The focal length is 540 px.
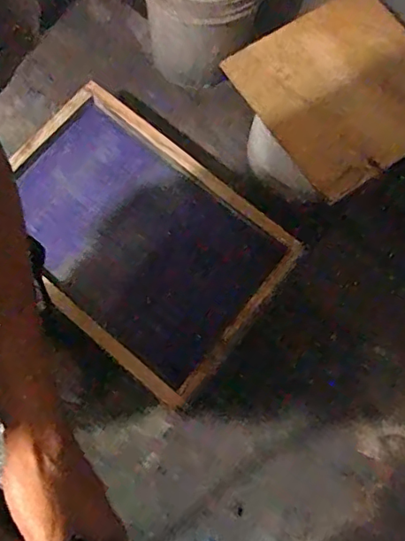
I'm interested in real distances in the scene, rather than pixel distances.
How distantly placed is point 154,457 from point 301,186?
2.324 feet

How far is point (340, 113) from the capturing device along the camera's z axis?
1.052m

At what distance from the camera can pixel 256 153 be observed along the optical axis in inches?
51.07

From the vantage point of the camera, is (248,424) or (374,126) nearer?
(374,126)

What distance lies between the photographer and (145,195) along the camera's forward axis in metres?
1.284

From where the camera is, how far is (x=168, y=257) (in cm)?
127.5

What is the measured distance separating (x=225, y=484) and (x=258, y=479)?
0.083 meters

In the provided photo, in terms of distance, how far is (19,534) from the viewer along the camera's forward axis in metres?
0.351

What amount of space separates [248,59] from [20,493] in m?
0.987

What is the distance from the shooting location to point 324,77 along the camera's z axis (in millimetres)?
1096

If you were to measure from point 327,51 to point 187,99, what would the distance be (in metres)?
0.420

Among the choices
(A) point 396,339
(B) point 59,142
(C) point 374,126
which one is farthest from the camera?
(A) point 396,339

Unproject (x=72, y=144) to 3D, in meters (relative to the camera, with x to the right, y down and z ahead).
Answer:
(-0.314, -0.304, 1.269)

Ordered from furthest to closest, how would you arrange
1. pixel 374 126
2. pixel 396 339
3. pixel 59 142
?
pixel 396 339 > pixel 59 142 > pixel 374 126

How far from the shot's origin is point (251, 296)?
4.165 feet

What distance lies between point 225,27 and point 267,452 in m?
0.961

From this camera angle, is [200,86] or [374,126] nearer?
[374,126]

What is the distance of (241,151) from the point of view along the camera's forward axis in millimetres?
1356

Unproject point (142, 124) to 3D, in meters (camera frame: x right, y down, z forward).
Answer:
(-0.143, -0.351, 1.265)

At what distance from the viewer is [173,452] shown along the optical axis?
51.36 inches

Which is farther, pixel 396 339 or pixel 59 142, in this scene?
pixel 396 339

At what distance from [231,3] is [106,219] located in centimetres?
55.7

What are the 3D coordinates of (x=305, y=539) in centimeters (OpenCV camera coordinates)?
(23.3, 60.9, 133.1)
